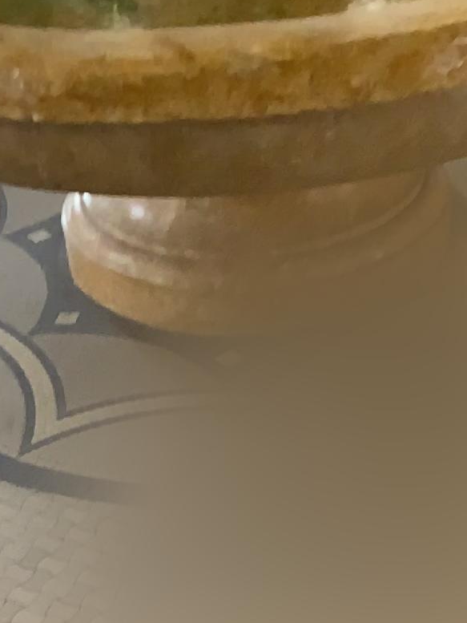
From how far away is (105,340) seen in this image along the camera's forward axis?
2.68m

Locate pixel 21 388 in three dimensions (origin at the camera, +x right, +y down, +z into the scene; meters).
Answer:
(-0.42, 0.15, 2.54)

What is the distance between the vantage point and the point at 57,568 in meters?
2.09

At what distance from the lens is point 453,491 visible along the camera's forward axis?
218 centimetres

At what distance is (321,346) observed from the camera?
8.56ft

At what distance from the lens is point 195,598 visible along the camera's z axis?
79.1 inches

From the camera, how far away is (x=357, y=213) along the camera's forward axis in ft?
8.74

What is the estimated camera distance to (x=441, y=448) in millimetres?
2275

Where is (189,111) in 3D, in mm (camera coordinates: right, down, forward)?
(-62, -280, 1816)

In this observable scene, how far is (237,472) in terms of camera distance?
227 cm

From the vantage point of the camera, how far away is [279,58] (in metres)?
1.78

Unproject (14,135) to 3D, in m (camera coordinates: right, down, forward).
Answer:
(-0.33, -0.26, 1.95)
